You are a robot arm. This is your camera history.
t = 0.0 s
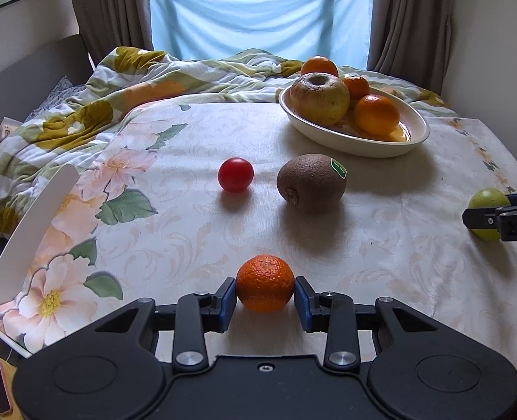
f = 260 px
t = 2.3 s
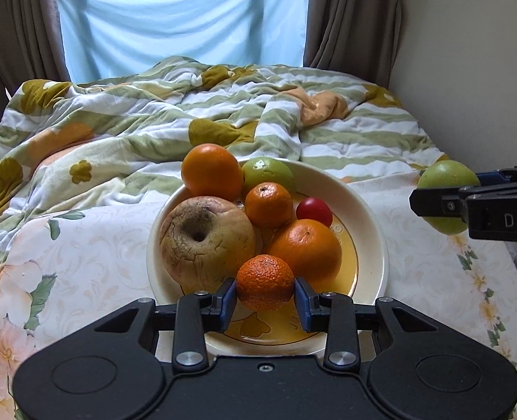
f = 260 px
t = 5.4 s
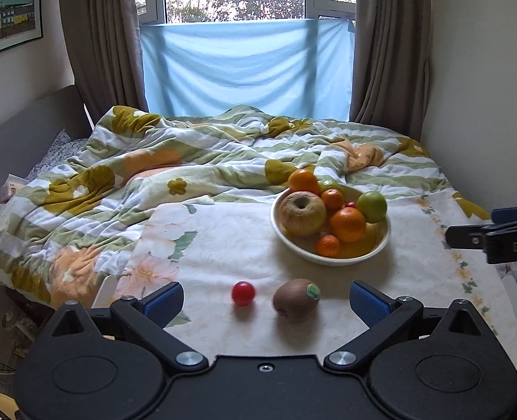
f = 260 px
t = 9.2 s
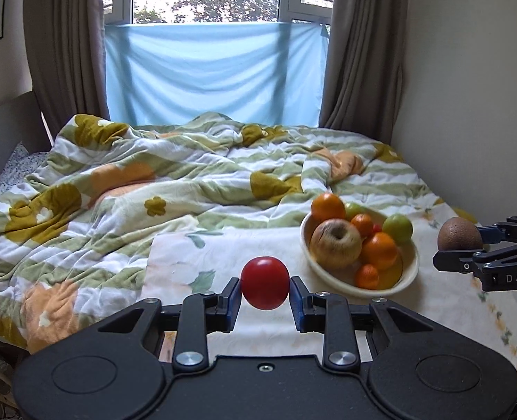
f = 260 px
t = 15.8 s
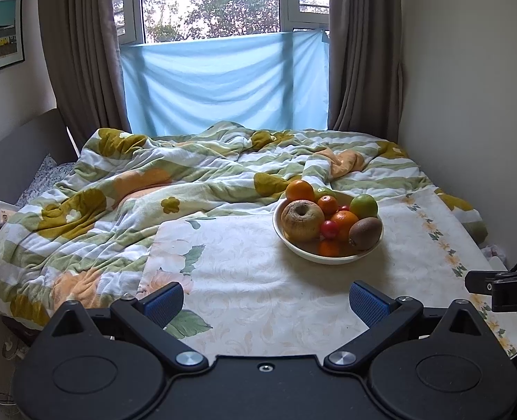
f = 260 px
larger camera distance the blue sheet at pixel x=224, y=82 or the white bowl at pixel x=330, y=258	the blue sheet
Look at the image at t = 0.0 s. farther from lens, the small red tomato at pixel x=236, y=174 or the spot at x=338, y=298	the small red tomato at pixel x=236, y=174
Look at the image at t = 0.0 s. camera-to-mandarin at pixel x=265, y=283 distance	13.0 centimetres
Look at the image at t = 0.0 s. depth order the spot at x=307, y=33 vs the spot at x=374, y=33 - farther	the spot at x=307, y=33
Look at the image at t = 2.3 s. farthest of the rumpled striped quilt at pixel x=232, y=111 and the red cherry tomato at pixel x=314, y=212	the rumpled striped quilt
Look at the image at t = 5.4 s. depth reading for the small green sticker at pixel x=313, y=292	29.1 centimetres
